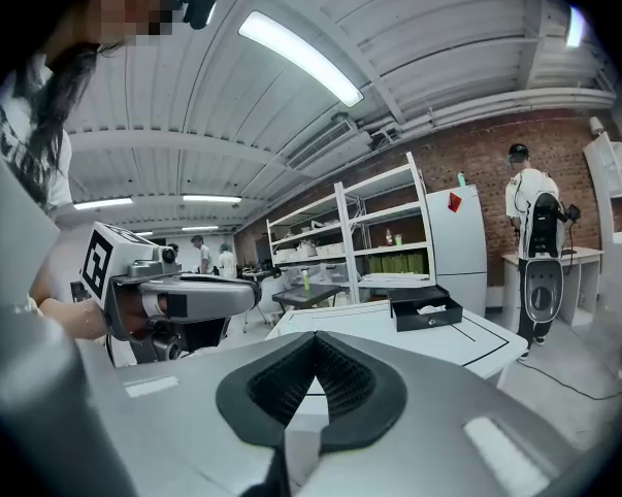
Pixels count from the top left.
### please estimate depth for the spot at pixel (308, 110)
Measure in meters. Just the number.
1.69

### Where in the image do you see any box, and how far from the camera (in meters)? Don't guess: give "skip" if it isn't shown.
(425, 308), 0.48 m

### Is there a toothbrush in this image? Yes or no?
No.

